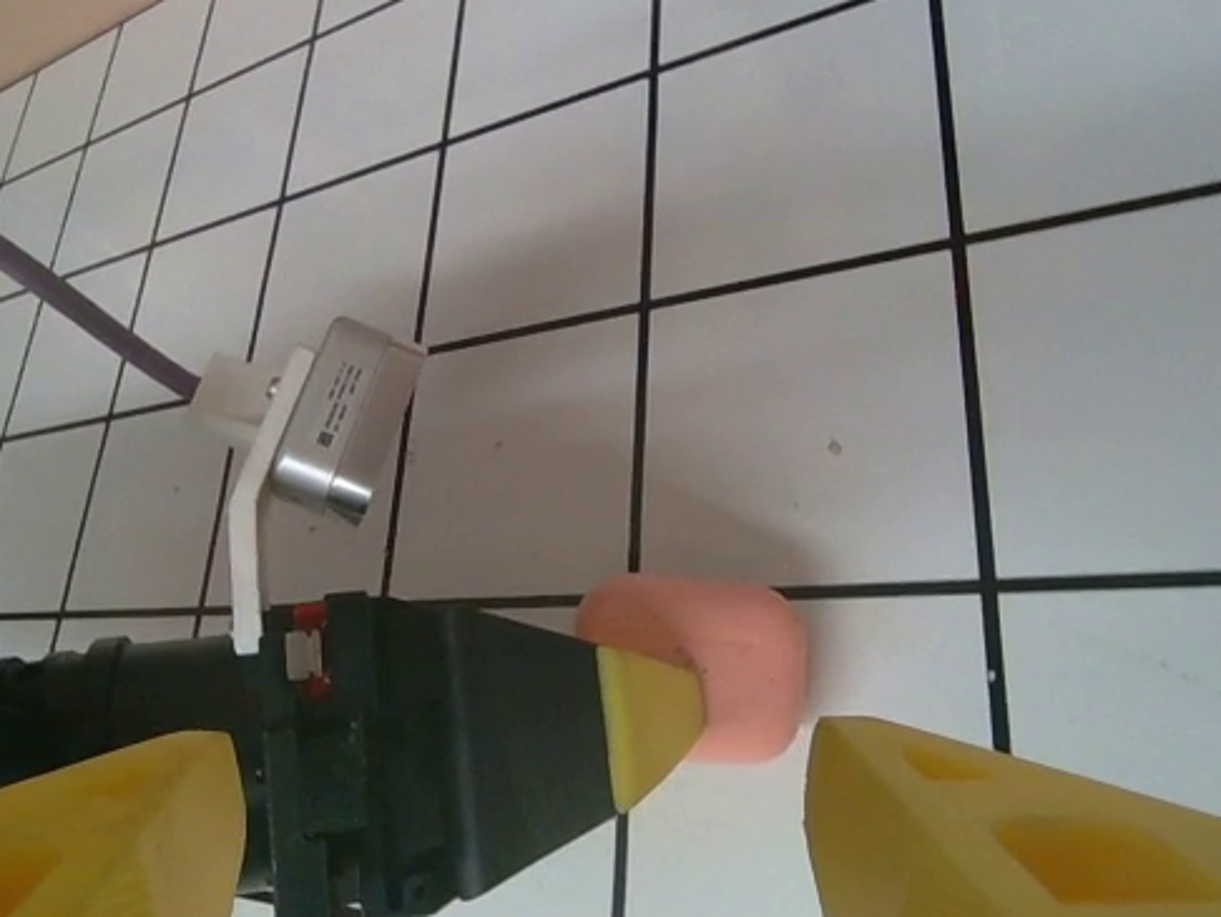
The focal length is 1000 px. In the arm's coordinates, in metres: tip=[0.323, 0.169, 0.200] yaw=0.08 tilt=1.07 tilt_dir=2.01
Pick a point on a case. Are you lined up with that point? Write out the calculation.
Case: pixel (724, 654)
Going straight down, the gripper lands at: (961, 876)
Offset right in the picture ≈ -0.038 m
Offset up in the picture ≈ 0.051 m
Picture right, in the arm's axes = (cos(yaw), sin(yaw)) = (cos(0.08), sin(0.08)) = (0.997, 0.080)
Picture up, in the arm's axes = (-sin(yaw), cos(yaw)) = (-0.080, 0.997)
Move = offset right · picture right + offset up · picture up = -0.038 · (0.997, 0.080) + 0.051 · (-0.080, 0.997) = (-0.042, 0.048) m
New position = tip + move = (0.323, 0.169) + (-0.042, 0.048) = (0.281, 0.217) m
Distance to move = √((-0.042)² + 0.048²) = 0.064 m
Lined up (within 0.02 m)? 0.064 ≥ 0.02, so no
